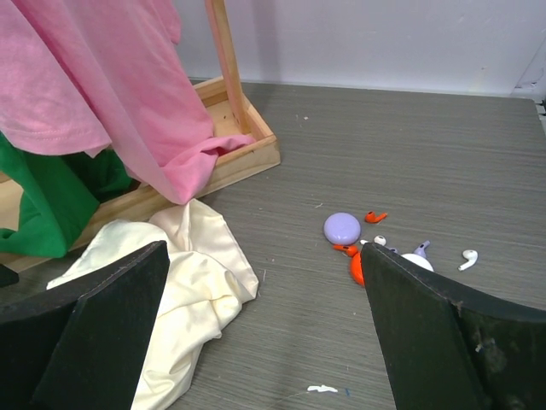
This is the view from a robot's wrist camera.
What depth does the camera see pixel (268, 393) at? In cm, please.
approx. 35.7 cm
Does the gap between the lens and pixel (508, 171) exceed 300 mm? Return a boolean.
true
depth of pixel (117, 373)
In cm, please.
approx. 10.1 cm
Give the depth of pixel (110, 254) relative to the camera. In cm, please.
approx. 39.2 cm
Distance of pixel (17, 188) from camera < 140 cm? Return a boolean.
true
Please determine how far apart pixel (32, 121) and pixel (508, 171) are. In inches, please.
approx. 23.5 in
